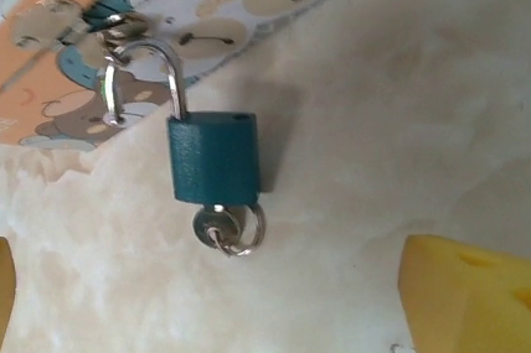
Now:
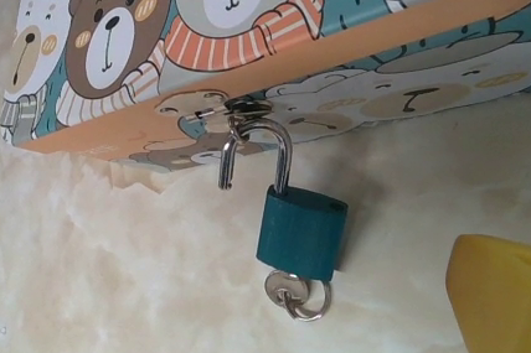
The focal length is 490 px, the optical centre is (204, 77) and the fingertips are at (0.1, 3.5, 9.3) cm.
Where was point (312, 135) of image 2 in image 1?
[214, 59]
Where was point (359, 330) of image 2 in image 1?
[295, 248]
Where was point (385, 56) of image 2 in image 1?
out of view
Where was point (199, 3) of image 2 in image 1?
out of view
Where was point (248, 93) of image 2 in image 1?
out of view
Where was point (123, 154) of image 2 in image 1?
[27, 128]
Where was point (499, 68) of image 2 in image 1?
out of view
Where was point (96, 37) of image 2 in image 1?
out of view
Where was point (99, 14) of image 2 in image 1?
out of view
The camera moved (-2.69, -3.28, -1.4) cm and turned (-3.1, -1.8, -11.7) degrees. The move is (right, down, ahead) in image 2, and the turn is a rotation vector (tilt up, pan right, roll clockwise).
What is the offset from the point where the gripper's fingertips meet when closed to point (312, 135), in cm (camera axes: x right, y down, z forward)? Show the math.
Same point in image 1: (214, 59)
Lens distortion: small
With the camera's turn undone = (214, 59) rotated by (3.1, 1.8, 11.7) degrees = (236, 37)
Shift in y = 37 - 135 = -98 px
Pixels from centre = 37 - 77 = -40 px
Depth = (focal length * move down - pixels from centre * move ahead) / shift = (490 * (-3.28) - (-40) * (-1.4)) / (-98) = (-1607.2 - 56) / (-98) = -1663.2 / (-98) = 17.0 cm
Right of the camera = (x - centre x) * depth / focal length = (312 - 204) * 17.0 / 490 = 3.7 cm
Down from the camera = (y - centre y) * depth / focal length = (135 - 77) * 17.0 / 490 = 2.0 cm
Offset = (right, down, depth) - fingertips = (3.7, 2.0, 17.0) - (0.1, 3.5, 9.3) = (3.6, -1.5, 7.7) cm
Would closing now pinch that exact spot? no
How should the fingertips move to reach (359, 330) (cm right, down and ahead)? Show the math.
Same point in image 1: (295, 248)
Lens distortion: small
With the camera's turn undone = (295, 248) rotated by (3.1, 1.8, 11.7) degrees = (276, 236)
Shift in y = 236 - 330 = -94 px
Pixels from centre = 236 - 77 = 159 px
Depth = (focal length * move down - pixels from centre * move ahead) / shift = (490 * (-3.28) - 159 * (-1.4)) / (-94) = (-1607.2 - (-222.6)) / (-94) = -1384.6 / (-94) = 14.7 cm
Right of the camera ~ 4.7 cm
Down from the camera ~ 7.7 cm
Offset = (right, down, depth) - fingertips = (4.7, 7.7, 14.7) - (0.1, 3.5, 9.3) = (4.6, 4.2, 5.4) cm
Would closing now pinch that exact spot? no
